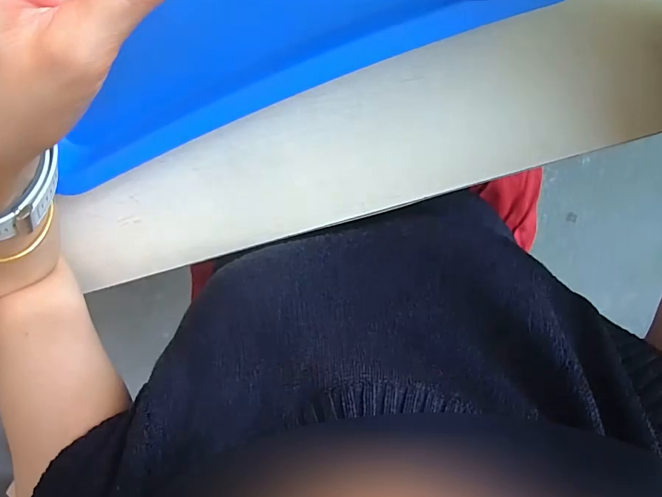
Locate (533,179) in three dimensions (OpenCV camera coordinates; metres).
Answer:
(0.209, -0.068, 0.428)

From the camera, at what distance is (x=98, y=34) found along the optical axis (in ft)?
0.307

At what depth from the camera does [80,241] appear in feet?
1.062

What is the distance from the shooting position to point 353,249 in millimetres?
270

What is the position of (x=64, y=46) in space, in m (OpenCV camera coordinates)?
(-0.064, -0.051, 0.091)

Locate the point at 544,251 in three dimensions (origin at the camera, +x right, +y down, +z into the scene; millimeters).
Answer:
(551, 8, 1072)

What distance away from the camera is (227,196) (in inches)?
11.49

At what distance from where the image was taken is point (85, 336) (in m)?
0.266

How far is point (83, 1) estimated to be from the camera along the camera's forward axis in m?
0.089

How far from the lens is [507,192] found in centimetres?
42.9

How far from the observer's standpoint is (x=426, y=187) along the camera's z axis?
0.276 metres

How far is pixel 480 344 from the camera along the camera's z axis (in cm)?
20.3
